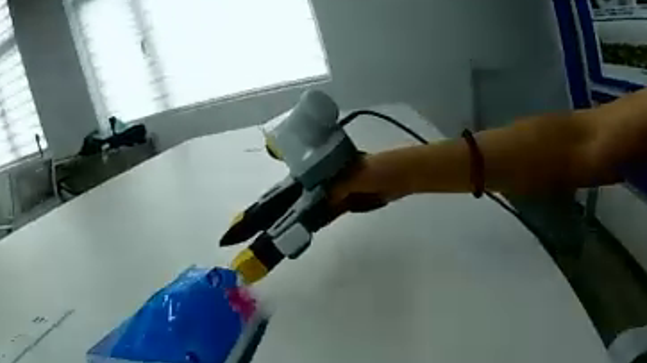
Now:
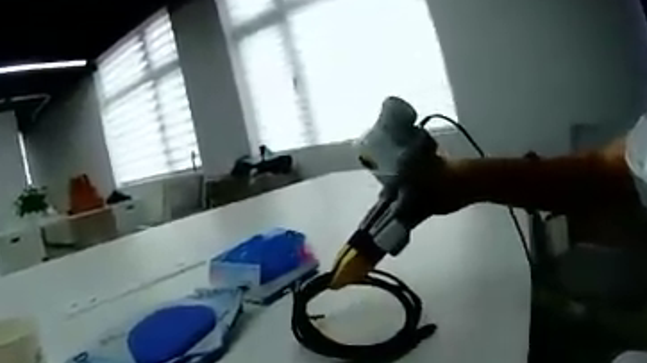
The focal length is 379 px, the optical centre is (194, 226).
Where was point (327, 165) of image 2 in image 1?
[186, 131]
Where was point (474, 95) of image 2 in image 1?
[349, 44]
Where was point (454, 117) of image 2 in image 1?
[325, 66]
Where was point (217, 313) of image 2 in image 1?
out of view
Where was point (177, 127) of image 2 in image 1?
[18, 110]
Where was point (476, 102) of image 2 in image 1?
[351, 51]
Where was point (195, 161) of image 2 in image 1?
[40, 144]
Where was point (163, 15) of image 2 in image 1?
out of view
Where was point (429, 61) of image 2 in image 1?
[295, 11]
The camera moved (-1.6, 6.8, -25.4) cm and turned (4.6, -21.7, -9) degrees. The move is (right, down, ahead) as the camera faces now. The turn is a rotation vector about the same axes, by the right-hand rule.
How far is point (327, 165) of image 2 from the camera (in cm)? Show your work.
Match in image 1: (186, 131)
Lens distortion: too large to triangulate
Depth by eye ~ 276.0 cm
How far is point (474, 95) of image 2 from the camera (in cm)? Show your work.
Match in image 1: (349, 44)
Lens distortion: too large to triangulate
Depth by eye ~ 172.9 cm
